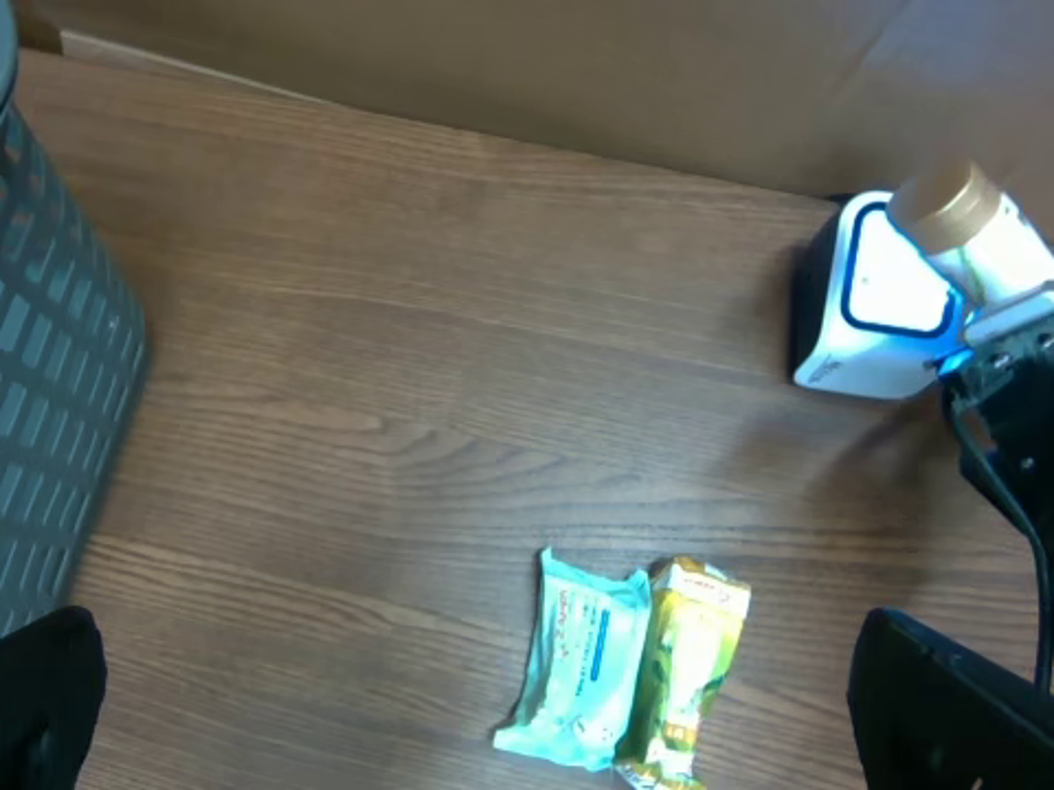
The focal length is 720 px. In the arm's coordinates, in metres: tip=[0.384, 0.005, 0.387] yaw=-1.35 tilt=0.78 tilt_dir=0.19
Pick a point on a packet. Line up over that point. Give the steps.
Packet: at (565, 731)
Going straight down, the gripper lands at: (437, 638)
Error right in the picture ≈ 0.077 m
Error up in the picture ≈ -0.052 m
Picture right, in the arm's axes = (cos(yaw), sin(yaw)) = (cos(-1.35), sin(-1.35)) = (0.219, -0.976)
Picture up, in the arm's axes = (-sin(yaw), cos(yaw)) = (0.976, 0.219)
Move = error right * picture right + error up * picture up = 0.077 * (0.219, -0.976) + (-0.052) * (0.976, 0.219) = (-0.034, -0.087) m
Goal = tip + move = (0.384, 0.005) + (-0.034, -0.087) = (0.350, -0.082) m
Length of the move = sqrt((-0.034)^2 + (-0.087)^2) = 0.093 m
Already lined up (within 0.02 m)? 0.093 >= 0.02, so no
